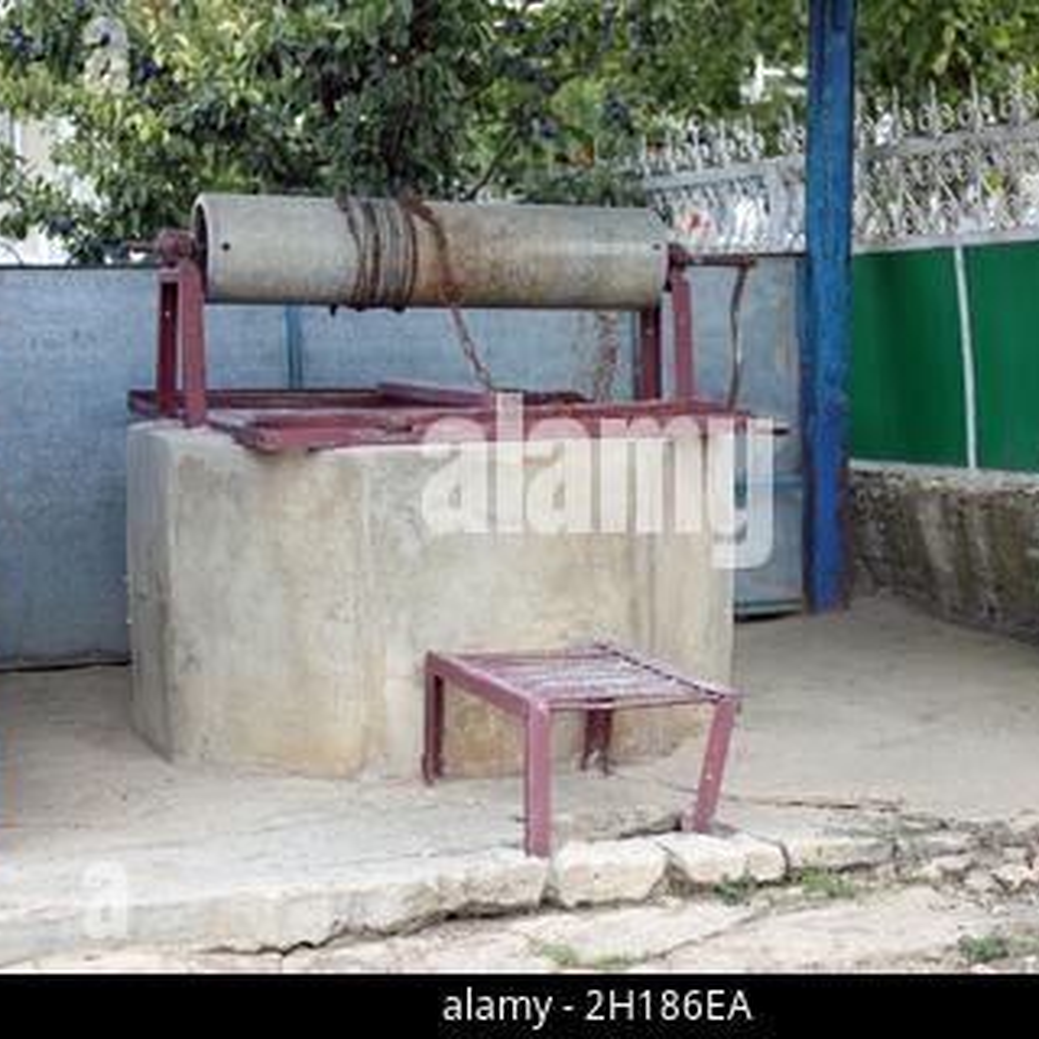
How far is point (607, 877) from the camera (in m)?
4.941
